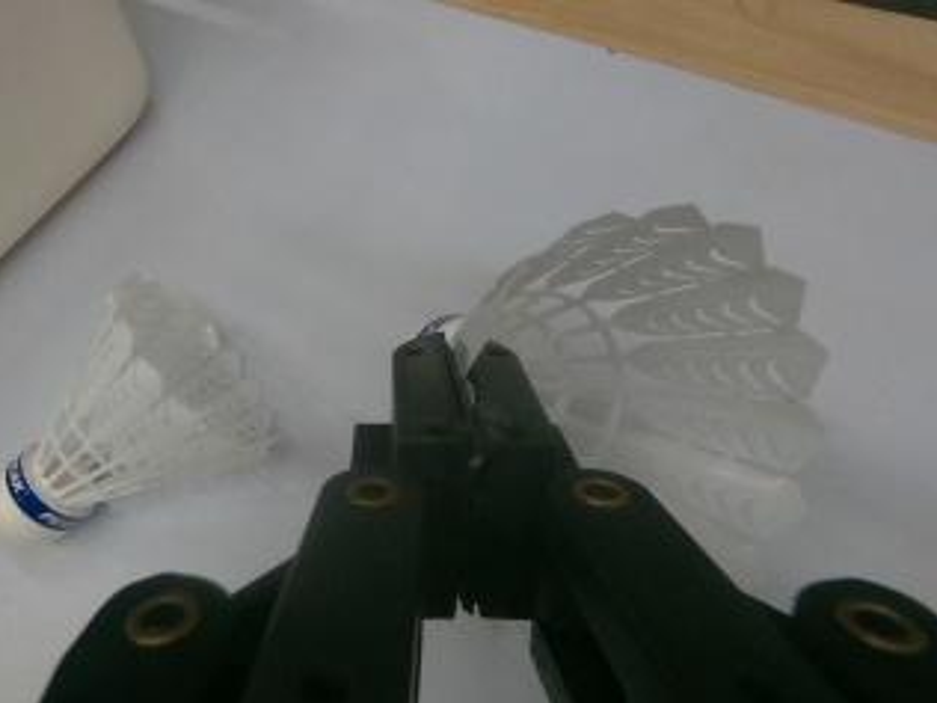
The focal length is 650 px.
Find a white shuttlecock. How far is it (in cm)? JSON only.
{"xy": [644, 318], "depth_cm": 13.6}
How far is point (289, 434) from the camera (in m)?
0.200
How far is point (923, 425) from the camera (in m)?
0.178
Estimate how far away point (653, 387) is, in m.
0.135
